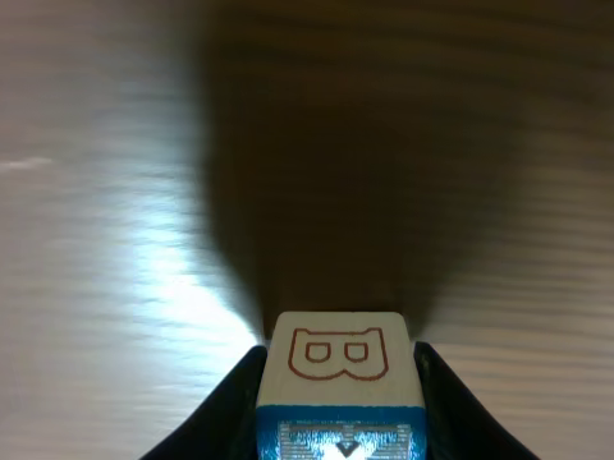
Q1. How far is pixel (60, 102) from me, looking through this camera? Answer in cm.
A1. 7.7

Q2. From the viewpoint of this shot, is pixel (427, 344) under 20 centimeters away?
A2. yes

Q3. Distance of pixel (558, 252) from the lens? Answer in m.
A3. 0.092

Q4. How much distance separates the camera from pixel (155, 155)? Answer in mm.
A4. 82

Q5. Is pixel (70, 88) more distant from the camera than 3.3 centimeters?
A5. yes

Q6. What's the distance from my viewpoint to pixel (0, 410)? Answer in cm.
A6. 11.0

